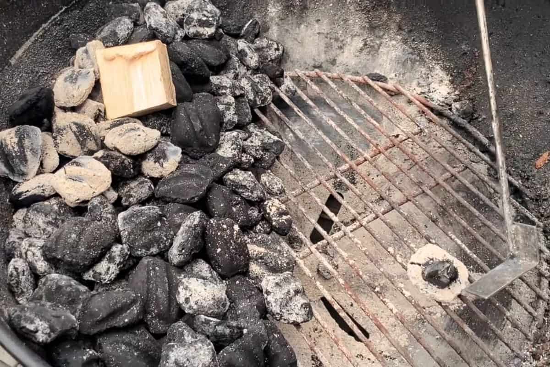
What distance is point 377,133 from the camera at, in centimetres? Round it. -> 81
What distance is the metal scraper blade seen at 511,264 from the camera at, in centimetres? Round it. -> 65
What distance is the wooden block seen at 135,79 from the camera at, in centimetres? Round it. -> 71
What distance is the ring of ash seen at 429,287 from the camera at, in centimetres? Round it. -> 68
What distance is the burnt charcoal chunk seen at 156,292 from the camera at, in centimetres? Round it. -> 61
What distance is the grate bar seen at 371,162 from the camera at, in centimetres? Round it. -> 75
